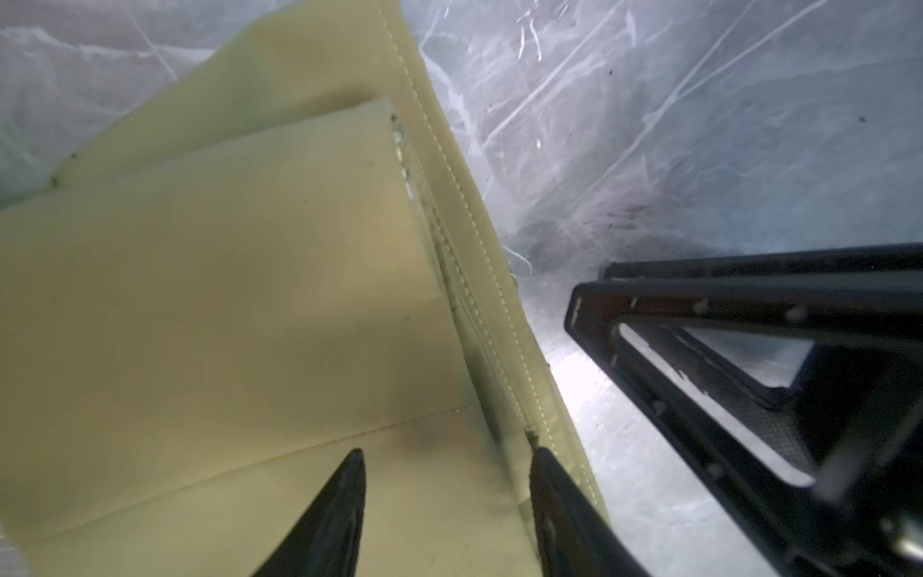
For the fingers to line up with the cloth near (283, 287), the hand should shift 52 mm left.
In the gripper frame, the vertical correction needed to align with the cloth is 40 mm up.
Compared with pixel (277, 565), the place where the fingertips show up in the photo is higher.
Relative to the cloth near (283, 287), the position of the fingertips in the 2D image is lower.
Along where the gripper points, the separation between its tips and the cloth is 30 mm.
